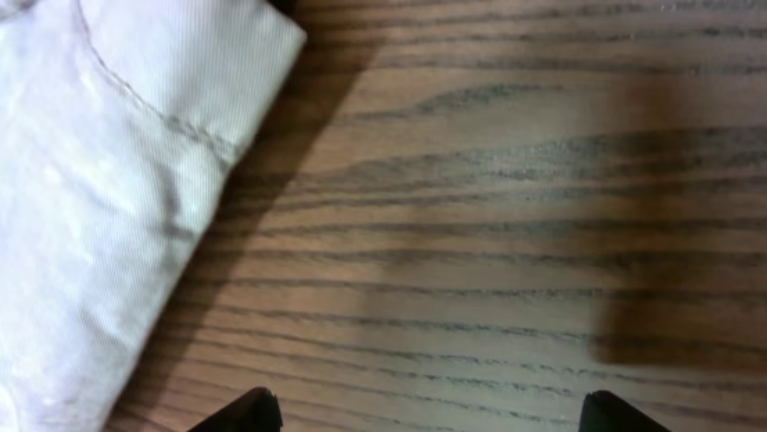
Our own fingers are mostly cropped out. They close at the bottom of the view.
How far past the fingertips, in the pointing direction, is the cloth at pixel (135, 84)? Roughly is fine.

approx. 5 cm

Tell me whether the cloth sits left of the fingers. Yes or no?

yes

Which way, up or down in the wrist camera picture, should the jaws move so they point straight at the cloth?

up

